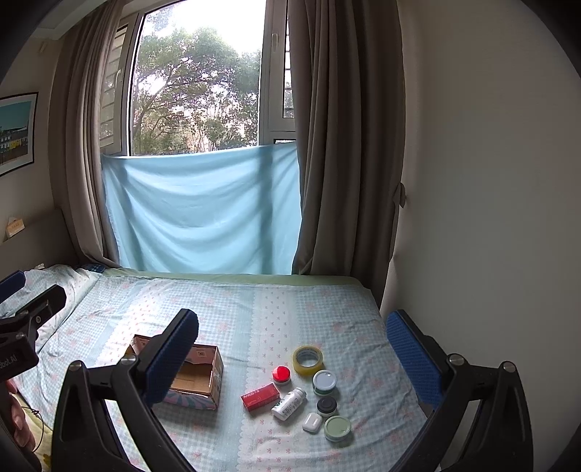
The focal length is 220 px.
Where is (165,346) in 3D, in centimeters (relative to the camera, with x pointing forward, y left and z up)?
(7.7, 5.3, -4.1)

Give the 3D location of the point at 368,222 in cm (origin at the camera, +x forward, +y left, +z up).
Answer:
(101.4, -37.0, 12.7)

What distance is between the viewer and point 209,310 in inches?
33.76

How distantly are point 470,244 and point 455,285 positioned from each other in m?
0.150

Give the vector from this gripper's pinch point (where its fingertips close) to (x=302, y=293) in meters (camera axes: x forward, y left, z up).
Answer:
(0.844, -0.050, -0.161)

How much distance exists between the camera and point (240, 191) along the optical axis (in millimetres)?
1135

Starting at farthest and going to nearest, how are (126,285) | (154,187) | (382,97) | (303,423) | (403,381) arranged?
(154,187) → (126,285) → (382,97) → (403,381) → (303,423)

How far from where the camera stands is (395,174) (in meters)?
0.863

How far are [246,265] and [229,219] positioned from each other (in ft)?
0.985

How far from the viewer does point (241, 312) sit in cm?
86.1

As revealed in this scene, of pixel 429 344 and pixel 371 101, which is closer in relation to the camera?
pixel 429 344

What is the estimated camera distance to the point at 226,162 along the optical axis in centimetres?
107.1

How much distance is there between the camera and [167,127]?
3.253ft

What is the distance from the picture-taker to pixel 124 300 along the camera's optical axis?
0.842 m

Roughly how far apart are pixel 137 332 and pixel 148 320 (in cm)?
8.2

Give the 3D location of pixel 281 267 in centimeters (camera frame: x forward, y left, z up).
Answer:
(134.1, 5.4, -11.3)

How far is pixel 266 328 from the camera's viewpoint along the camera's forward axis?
0.790 metres

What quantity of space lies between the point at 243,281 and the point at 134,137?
3.662 ft

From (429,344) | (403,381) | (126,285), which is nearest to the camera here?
(429,344)

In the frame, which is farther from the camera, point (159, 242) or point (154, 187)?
point (159, 242)

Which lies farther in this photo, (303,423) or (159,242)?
(159,242)

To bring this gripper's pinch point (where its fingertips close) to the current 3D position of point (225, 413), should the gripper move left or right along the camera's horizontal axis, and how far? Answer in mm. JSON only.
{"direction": "left", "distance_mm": 184}

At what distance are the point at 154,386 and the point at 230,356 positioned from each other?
0.694 metres

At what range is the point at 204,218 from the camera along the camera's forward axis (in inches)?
46.75

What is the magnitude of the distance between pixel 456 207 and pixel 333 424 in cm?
74.4

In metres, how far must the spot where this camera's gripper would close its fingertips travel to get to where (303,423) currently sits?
0.538

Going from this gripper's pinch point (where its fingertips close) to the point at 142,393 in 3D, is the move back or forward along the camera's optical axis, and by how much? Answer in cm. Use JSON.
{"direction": "back", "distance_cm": 7.5}
